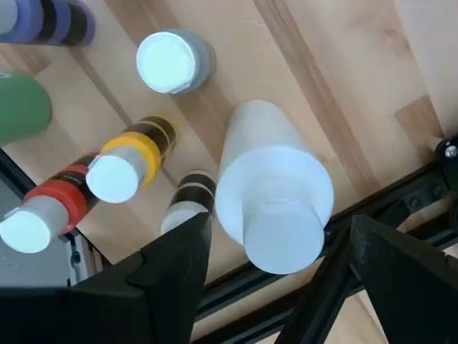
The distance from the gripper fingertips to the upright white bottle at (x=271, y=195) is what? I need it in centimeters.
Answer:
Roughly 1.2 centimeters.
